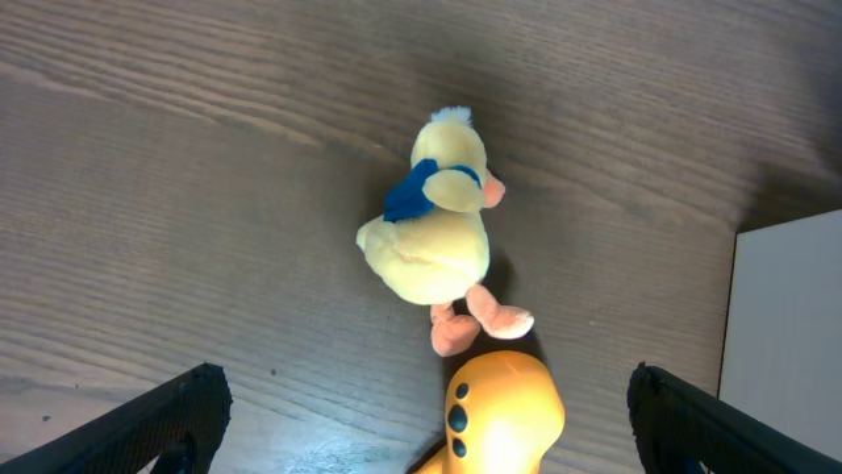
I need to point straight at the yellow toy at <504, 420>. How much left/right, how much up/down? Report lengths in millimetres. Right: 42 millimeters, down: 108 millimeters
What is the projected distance from the fingertips to the yellow toy at <504, 420> along the approach direction? Report lengths in millimetres. 84 millimeters
